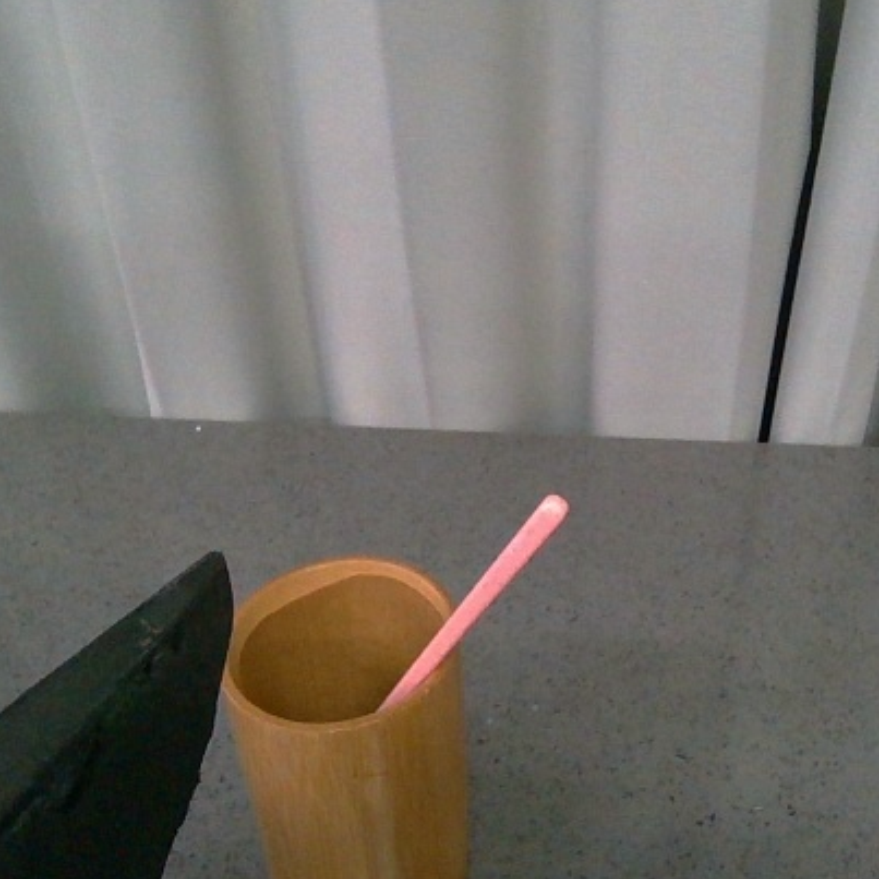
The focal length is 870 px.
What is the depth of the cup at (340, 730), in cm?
28.9
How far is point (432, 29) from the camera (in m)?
0.50
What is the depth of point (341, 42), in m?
0.50
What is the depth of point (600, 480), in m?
0.59
